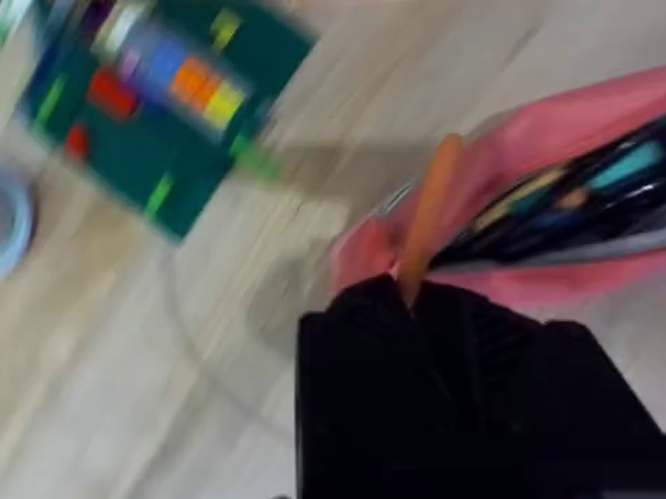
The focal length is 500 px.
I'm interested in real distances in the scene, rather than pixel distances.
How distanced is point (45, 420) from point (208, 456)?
12.7cm

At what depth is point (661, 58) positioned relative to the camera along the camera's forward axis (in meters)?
0.337

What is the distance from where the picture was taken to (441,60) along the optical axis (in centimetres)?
34.0

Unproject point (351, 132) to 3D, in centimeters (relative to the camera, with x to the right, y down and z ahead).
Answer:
(1.2, -7.9, 34.4)

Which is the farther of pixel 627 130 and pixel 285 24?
pixel 285 24

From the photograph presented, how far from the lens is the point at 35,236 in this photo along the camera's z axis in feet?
1.158

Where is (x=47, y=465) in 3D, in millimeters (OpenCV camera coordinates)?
(-214, 162, 360)

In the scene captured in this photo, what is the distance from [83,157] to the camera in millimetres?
341

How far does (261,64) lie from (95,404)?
10.68 inches

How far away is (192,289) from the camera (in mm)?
352

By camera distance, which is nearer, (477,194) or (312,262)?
(477,194)

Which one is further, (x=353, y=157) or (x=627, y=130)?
(x=353, y=157)

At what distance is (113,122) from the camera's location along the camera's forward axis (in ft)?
1.124

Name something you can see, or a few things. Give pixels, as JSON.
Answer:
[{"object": "orange pen", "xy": [426, 219]}]

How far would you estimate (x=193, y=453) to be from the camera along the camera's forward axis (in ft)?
1.169

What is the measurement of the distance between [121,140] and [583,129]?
287mm

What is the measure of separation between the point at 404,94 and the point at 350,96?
36 millimetres

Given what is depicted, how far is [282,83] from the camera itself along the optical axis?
341mm
